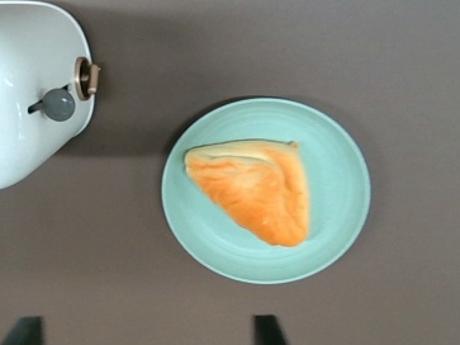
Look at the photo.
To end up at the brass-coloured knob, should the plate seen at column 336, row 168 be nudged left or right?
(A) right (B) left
(B)
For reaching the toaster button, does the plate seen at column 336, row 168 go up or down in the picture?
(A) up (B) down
(A)
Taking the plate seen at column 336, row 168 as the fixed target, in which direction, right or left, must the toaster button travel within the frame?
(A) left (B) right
(B)
